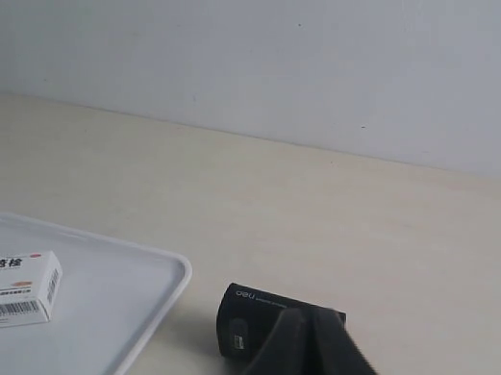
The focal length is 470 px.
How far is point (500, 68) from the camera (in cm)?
53.0
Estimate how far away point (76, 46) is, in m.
0.679
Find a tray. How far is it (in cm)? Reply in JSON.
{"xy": [62, 365], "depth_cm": 37.5}
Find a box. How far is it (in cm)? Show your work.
Location: (31, 276)
Edges: (31, 253), (31, 323)
Size in pixels = 323 - 253 = 70 px
Real size ≈ 6.3 cm
Distance = focal length * real size / size in pixels = 470 * 6.3 / 70 = 42.3 cm
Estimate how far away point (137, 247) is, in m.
0.480
